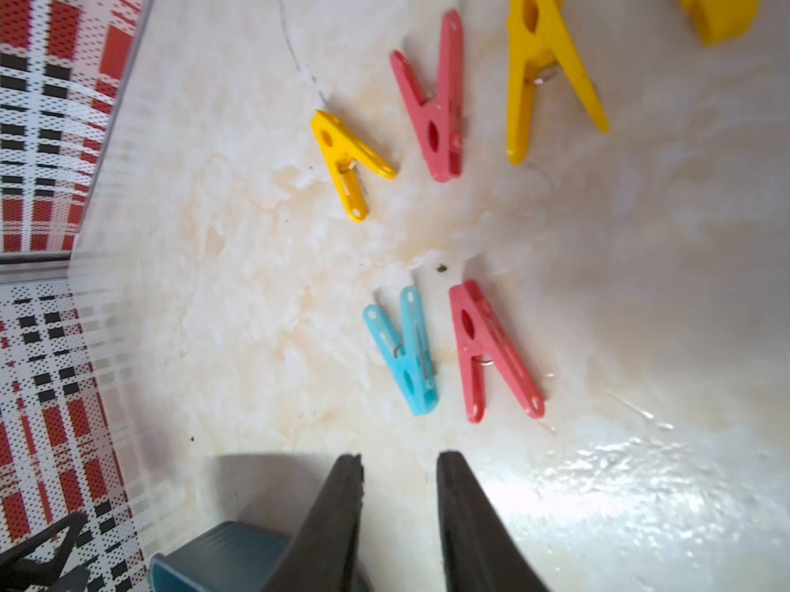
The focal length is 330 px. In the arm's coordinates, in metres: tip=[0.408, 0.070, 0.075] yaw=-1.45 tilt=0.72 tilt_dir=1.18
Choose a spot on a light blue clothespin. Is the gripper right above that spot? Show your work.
Light blue clothespin: at (407, 354)
Spot straight below the gripper: (480, 403)
Error right in the picture ≈ -0.035 m
Error up in the picture ≈ 0.015 m
Picture right, in the arm's axes = (cos(yaw), sin(yaw)) = (cos(-1.45), sin(-1.45)) = (0.121, -0.993)
Picture up, in the arm's axes = (-sin(yaw), cos(yaw)) = (0.993, 0.121)
Move = error right · picture right + error up · picture up = -0.035 · (0.121, -0.993) + 0.015 · (0.993, 0.121) = (0.011, 0.037) m
Target = tip + move = (0.408, 0.070) + (0.011, 0.037) = (0.419, 0.107) m
Distance to move = √(0.011² + 0.037²) = 0.039 m
Lined up (within 0.02 m)? 0.039 ≥ 0.02, so no
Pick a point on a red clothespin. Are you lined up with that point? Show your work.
Red clothespin: at (436, 116)
Spot straight below the gripper: (480, 403)
Error right in the picture ≈ -0.019 m
Error up in the picture ≈ 0.110 m
Picture right, in the arm's axes = (cos(yaw), sin(yaw)) = (cos(-1.45), sin(-1.45)) = (0.121, -0.993)
Picture up, in the arm's axes = (-sin(yaw), cos(yaw)) = (0.993, 0.121)
Move = error right · picture right + error up · picture up = -0.019 · (0.121, -0.993) + 0.110 · (0.993, 0.121) = (0.107, 0.032) m
Target = tip + move = (0.408, 0.070) + (0.107, 0.032) = (0.515, 0.102) m
Distance to move = √(0.107² + 0.032²) = 0.112 m
Lined up (within 0.02 m)? 0.112 ≥ 0.02, so no
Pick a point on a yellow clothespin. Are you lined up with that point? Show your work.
Yellow clothespin: at (541, 44)
Spot straight below the gripper: (480, 403)
Error right in the picture ≈ 0.020 m
Error up in the picture ≈ 0.122 m
Picture right, in the arm's axes = (cos(yaw), sin(yaw)) = (cos(-1.45), sin(-1.45)) = (0.121, -0.993)
Picture up, in the arm's axes = (-sin(yaw), cos(yaw)) = (0.993, 0.121)
Move = error right · picture right + error up · picture up = 0.020 · (0.121, -0.993) + 0.122 · (0.993, 0.121) = (0.124, -0.005) m
Target = tip + move = (0.408, 0.070) + (0.124, -0.005) = (0.532, 0.065) m
Distance to move = √(0.124² + (-0.005)²) = 0.124 m
Lined up (within 0.02 m)? 0.124 ≥ 0.02, so no
